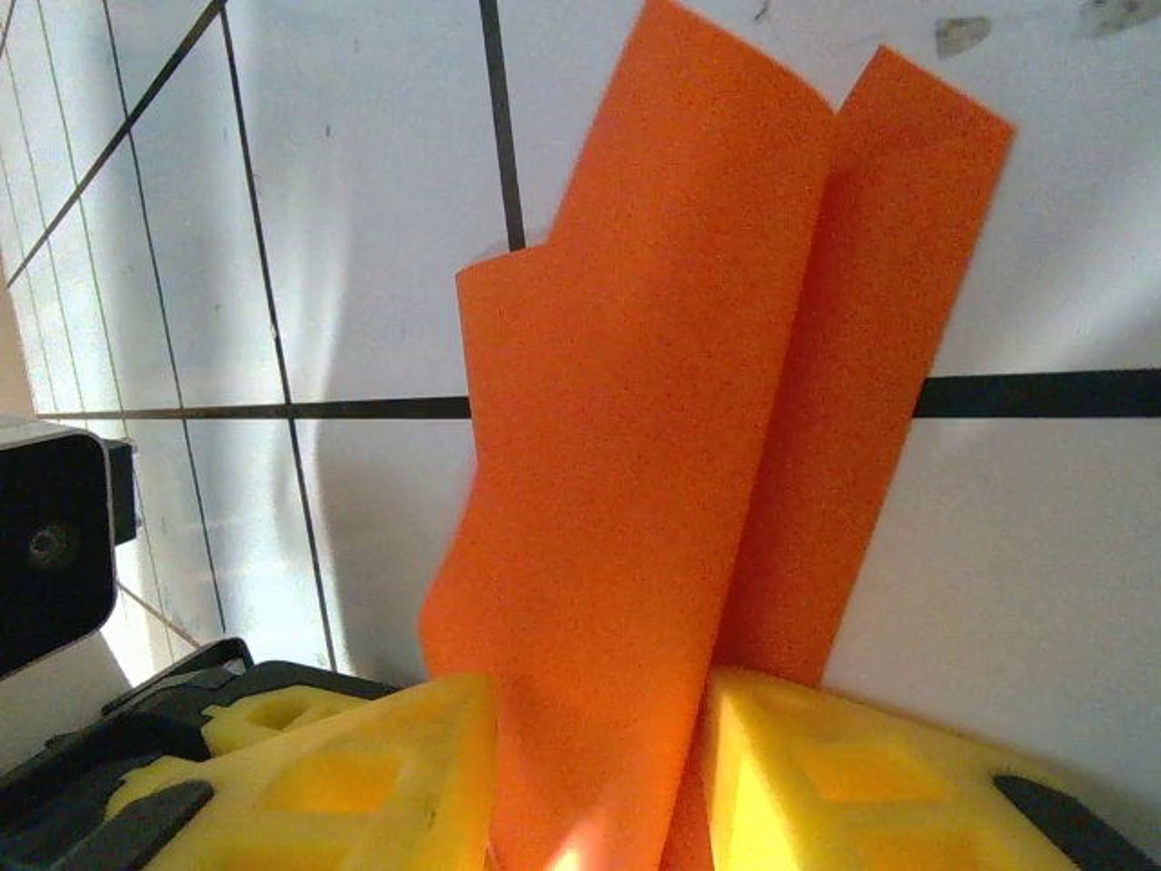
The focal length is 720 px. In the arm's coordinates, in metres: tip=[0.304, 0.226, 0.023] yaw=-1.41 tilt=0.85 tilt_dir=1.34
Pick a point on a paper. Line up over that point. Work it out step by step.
Paper: pixel (690, 418)
Where the gripper would land: (648, 679)
Error right in the picture ≈ 0.007 m
Error up in the picture ≈ 0.037 m
Picture right, in the arm's axes = (cos(yaw), sin(yaw)) = (cos(-1.41), sin(-1.41)) = (0.160, -0.987)
Picture up, in the arm's axes = (-sin(yaw), cos(yaw)) = (0.987, 0.160)
Move = error right × picture right + error up × picture up = 0.007 × (0.160, -0.987) + 0.037 × (0.987, 0.160) = (0.038, -0.001) m
Goal = tip + move = (0.304, 0.226) + (0.038, -0.001) = (0.342, 0.225) m
Length of the move = √(0.038² + (-0.001)²) = 0.038 m
Lined up already (within 0.02 m)? 0.038 ≥ 0.02, so no
